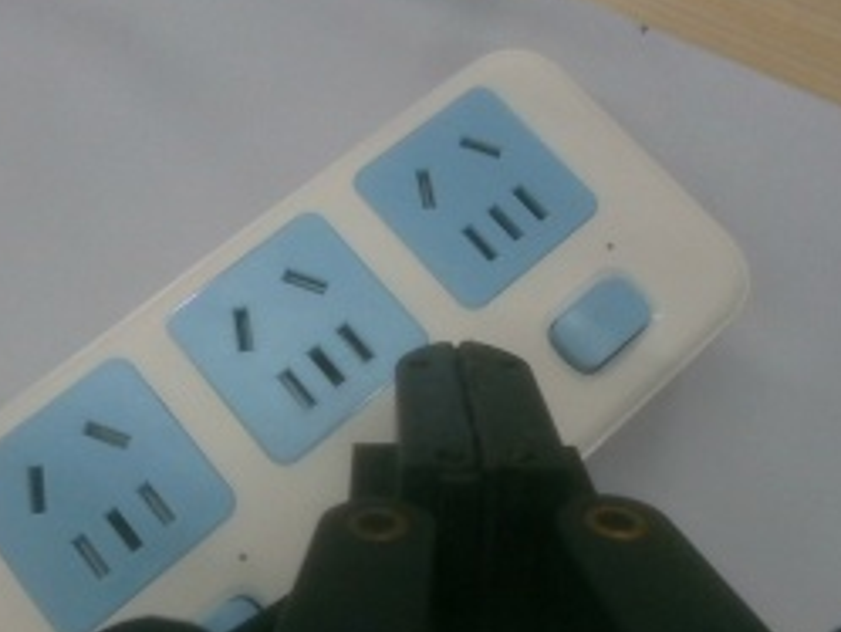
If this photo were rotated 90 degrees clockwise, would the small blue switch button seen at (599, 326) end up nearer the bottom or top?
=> Bottom.
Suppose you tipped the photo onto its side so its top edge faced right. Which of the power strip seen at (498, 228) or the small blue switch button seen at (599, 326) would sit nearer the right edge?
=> The power strip.
